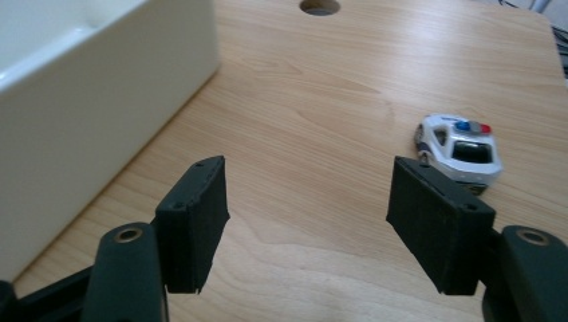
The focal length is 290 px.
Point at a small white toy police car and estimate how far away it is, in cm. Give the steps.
Pixel: (454, 141)
Endpoints: (422, 123), (500, 171)
Span in pixels = sqrt((500 - 422)^2 + (171 - 123)^2) = 92 px
Actual span: about 5.5 cm
Distance from the camera = focal length * actual span / span in pixels = 290 * 5.5 / 92 = 17.3 cm
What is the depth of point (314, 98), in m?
0.246
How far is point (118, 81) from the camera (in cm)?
16.3
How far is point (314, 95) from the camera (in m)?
0.249
